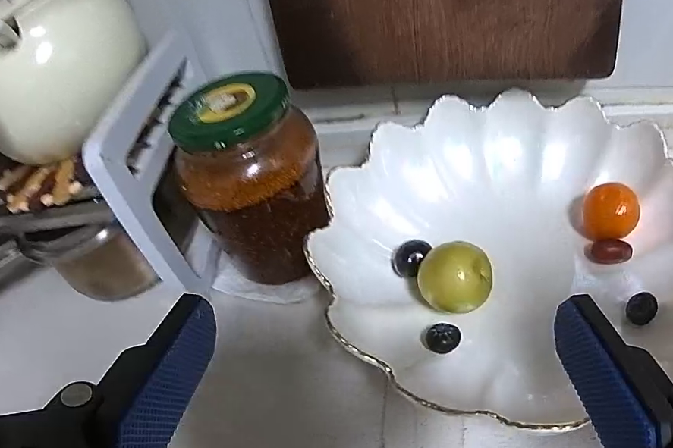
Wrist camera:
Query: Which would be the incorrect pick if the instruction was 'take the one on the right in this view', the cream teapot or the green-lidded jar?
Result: the cream teapot
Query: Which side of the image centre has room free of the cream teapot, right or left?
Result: right
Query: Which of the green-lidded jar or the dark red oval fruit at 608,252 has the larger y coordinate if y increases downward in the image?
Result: the dark red oval fruit
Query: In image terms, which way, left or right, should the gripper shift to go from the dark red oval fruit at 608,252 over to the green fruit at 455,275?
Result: left
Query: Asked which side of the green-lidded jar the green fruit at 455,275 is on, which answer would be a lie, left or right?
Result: left
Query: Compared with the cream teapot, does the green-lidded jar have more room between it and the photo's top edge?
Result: yes
